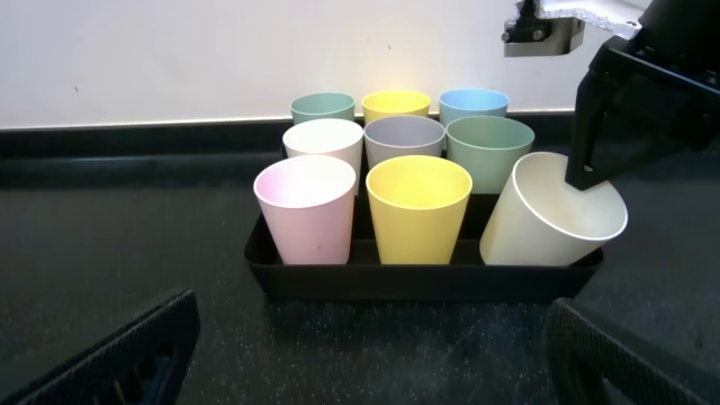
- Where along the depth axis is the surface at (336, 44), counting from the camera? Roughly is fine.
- Approximately 43 cm.
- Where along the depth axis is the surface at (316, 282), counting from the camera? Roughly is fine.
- Approximately 26 cm.
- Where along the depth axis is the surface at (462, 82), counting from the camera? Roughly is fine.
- Approximately 44 cm.
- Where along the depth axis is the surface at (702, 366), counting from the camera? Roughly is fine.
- Approximately 22 cm.
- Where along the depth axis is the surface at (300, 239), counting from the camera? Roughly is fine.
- Approximately 25 cm.
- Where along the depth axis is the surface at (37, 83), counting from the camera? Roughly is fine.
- Approximately 47 cm.
